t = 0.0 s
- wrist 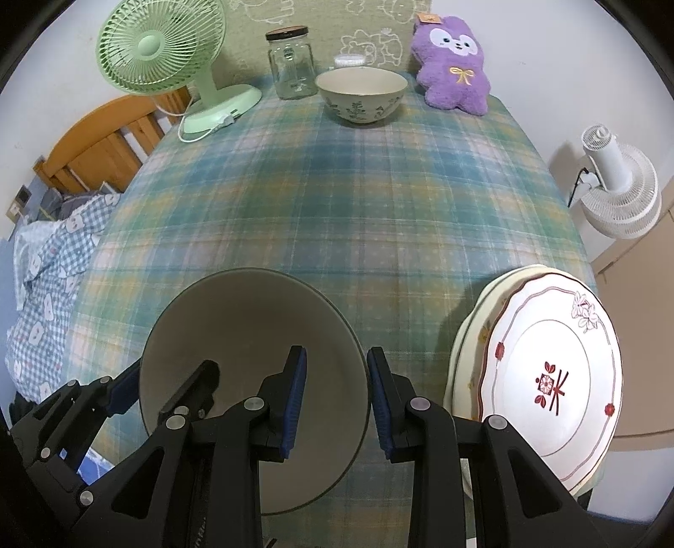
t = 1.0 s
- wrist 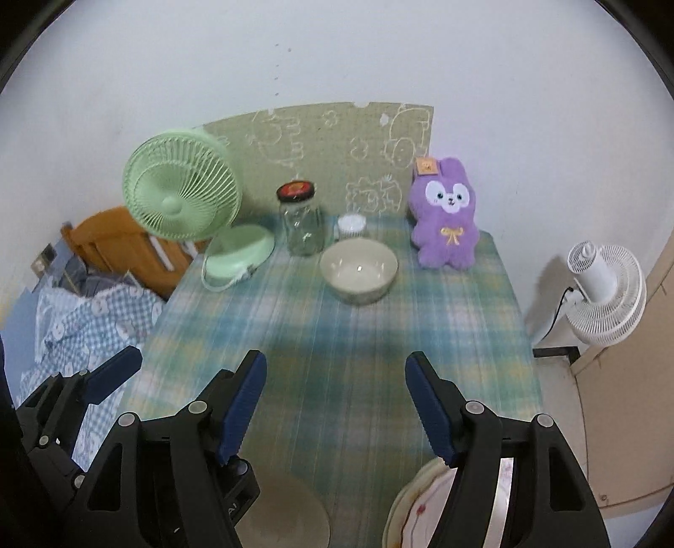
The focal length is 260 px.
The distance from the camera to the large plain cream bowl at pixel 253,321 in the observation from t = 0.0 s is 137 millimetres.
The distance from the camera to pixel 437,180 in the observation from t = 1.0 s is 436 millimetres.
